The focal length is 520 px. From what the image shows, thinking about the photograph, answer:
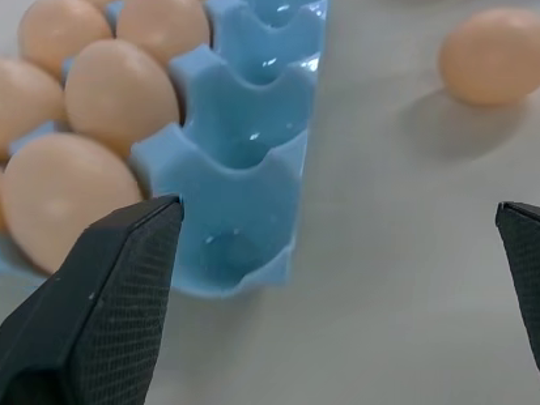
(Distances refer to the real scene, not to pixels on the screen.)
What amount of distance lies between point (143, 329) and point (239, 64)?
0.520ft

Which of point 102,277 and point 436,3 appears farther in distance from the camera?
point 436,3

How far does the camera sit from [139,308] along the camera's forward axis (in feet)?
0.259

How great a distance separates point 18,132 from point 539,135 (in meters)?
0.196

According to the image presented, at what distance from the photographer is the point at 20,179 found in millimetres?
154

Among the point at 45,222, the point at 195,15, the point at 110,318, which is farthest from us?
the point at 195,15

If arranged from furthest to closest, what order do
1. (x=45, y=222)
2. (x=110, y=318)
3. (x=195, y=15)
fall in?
(x=195, y=15) > (x=45, y=222) > (x=110, y=318)

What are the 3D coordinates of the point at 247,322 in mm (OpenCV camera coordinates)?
(-7, 37, 162)

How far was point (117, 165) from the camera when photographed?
16.1 centimetres

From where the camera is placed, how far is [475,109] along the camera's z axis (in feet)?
0.691

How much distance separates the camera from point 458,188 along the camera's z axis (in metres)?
0.184

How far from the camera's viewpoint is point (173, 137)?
6.66 inches

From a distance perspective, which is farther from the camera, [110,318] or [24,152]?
[24,152]

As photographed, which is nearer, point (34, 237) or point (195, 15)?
point (34, 237)

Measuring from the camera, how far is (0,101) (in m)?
0.185

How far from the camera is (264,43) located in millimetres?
226

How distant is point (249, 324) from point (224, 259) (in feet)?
0.072

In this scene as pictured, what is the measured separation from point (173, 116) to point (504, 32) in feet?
0.413

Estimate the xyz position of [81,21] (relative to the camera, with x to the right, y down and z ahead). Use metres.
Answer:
(-0.077, -0.075, 0.214)

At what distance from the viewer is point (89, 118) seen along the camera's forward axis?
18.1 cm

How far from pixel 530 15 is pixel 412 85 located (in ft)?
0.187

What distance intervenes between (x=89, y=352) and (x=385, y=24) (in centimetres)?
24.9

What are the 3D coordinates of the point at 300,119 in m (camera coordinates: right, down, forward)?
(0.011, -0.031, 0.190)
